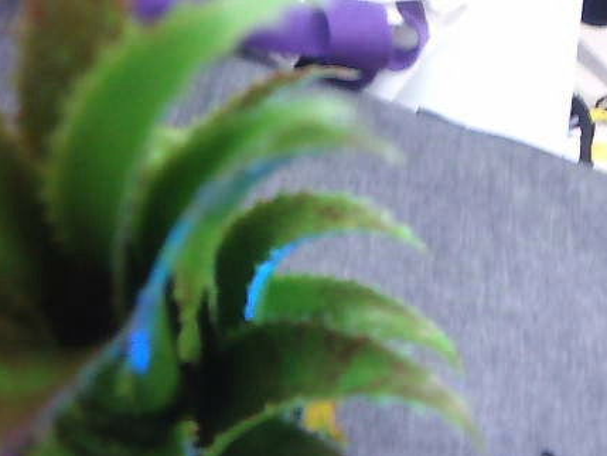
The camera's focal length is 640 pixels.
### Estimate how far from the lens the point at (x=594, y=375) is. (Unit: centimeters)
That's 28.8 centimeters.

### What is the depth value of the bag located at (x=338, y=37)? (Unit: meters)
I'd estimate 0.313 meters.

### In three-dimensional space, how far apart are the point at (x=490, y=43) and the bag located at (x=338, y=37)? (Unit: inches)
About 6.0 inches, straight-line.

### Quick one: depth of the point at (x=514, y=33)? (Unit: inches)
It's 16.8 inches away.

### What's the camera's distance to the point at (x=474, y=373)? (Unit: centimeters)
The point at (x=474, y=373) sits about 27.7 centimeters away.

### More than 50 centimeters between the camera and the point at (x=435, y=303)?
no

